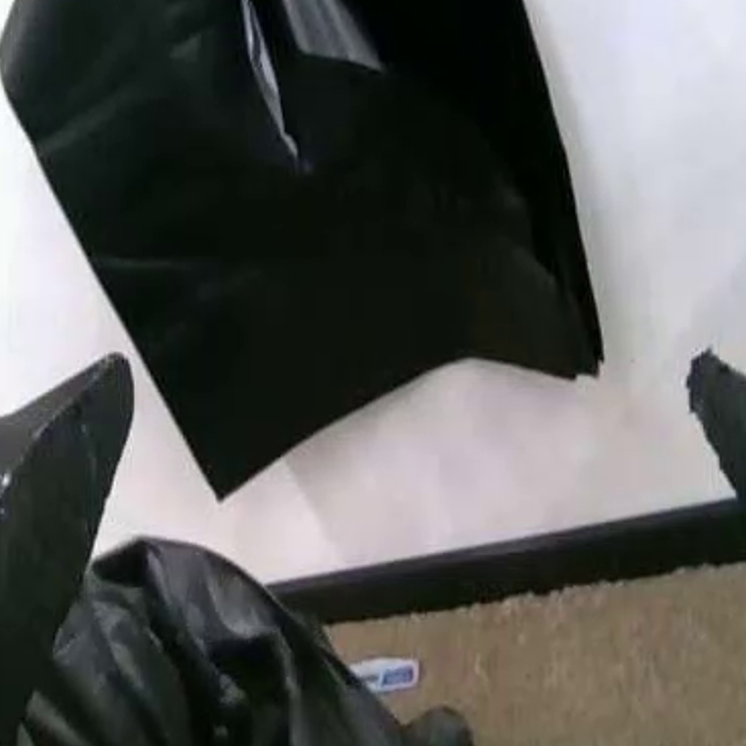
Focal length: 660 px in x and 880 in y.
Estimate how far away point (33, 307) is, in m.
0.571
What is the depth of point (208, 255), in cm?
43.4
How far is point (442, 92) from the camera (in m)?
0.350
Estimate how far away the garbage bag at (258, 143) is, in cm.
37.8
